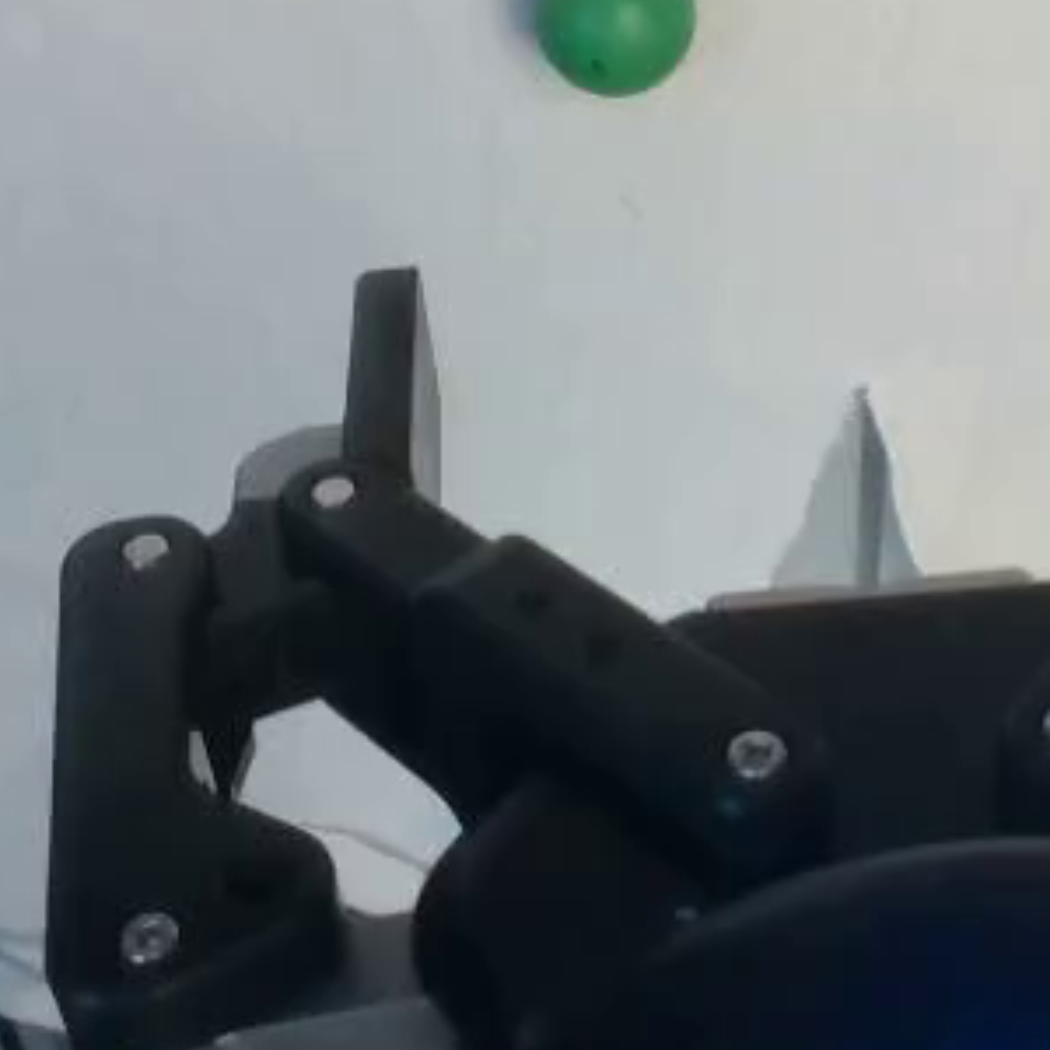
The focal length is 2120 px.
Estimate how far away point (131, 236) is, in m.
0.654
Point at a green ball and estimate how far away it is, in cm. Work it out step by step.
Position in the image: (617, 12)
Edge pixels: (537, 12), (694, 12)
Size in the image = 694 − 537 = 157 px
Actual size ≈ 4.1 cm
Depth = focal length × actual size ÷ size in the image = 2120 × 4.1 ÷ 157 = 55.4 cm
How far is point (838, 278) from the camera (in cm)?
66.3
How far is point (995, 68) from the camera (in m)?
0.608
